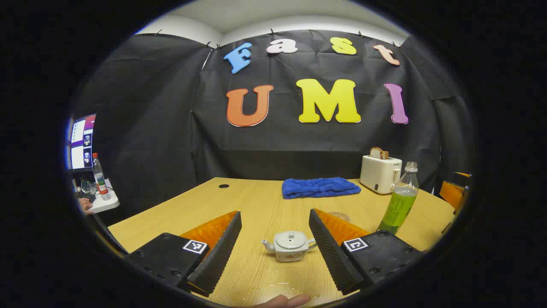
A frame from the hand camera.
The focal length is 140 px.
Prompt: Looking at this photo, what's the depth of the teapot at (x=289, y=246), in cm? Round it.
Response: 16

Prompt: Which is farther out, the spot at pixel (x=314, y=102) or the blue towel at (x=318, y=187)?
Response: spot at pixel (x=314, y=102)

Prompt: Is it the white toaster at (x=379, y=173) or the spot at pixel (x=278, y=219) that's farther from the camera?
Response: white toaster at (x=379, y=173)

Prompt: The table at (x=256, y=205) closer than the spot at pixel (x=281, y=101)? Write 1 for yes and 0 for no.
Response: 1

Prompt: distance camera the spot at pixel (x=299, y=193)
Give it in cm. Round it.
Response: 47

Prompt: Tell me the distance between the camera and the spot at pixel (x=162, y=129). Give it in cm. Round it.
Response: 58

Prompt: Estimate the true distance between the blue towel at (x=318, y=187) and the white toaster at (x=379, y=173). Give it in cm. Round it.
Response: 26

